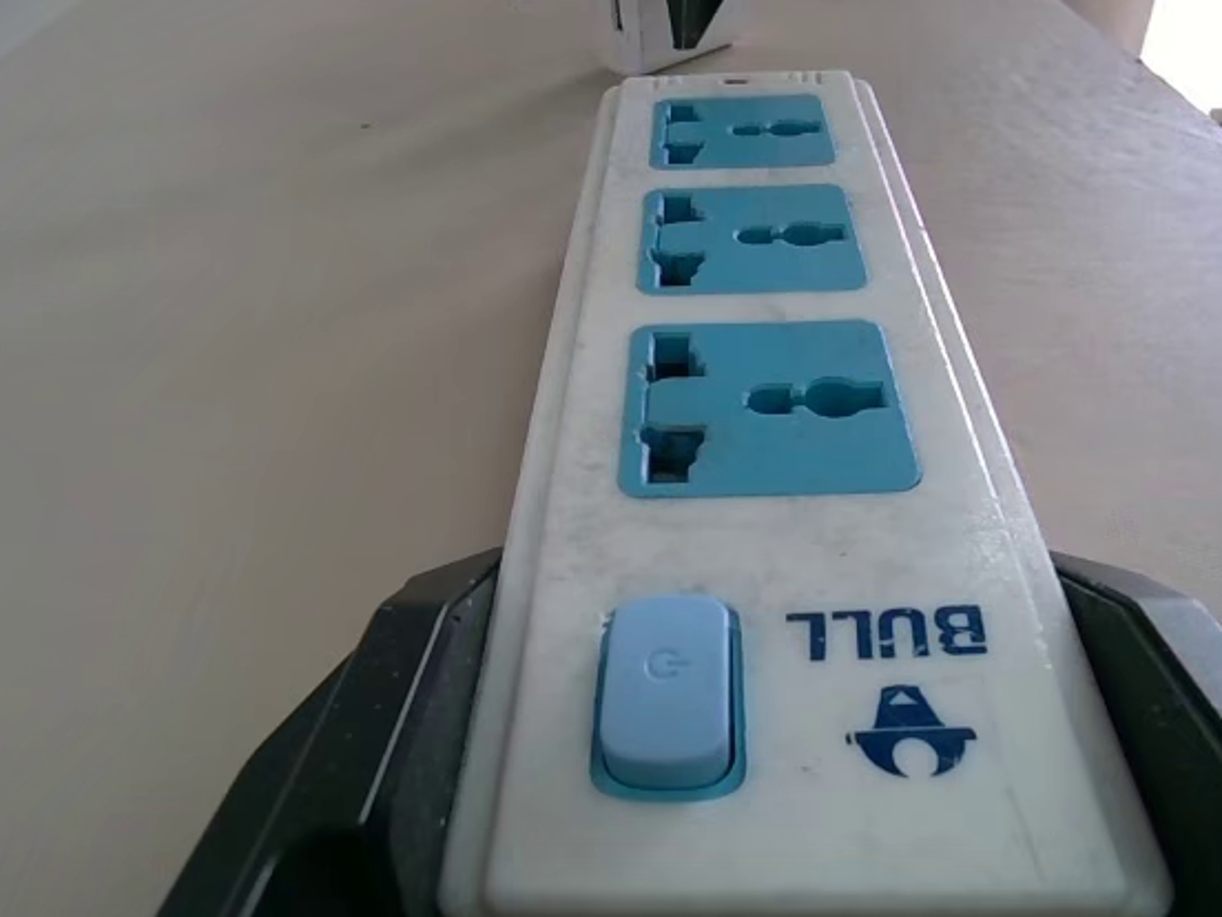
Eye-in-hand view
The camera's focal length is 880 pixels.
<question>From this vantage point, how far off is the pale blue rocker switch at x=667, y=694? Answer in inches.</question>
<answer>2.9</answer>
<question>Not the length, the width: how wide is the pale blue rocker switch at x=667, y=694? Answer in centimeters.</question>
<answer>1.2</answer>
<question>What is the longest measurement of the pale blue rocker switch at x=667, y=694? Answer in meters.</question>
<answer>0.018</answer>
